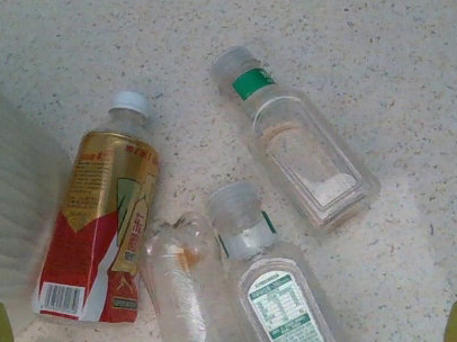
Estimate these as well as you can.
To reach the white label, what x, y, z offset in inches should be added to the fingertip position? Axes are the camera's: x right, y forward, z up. (1.7, 6.9, -2.6)
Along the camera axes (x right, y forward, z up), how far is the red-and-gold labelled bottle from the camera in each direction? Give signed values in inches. (-3.2, 12.0, -1.8)
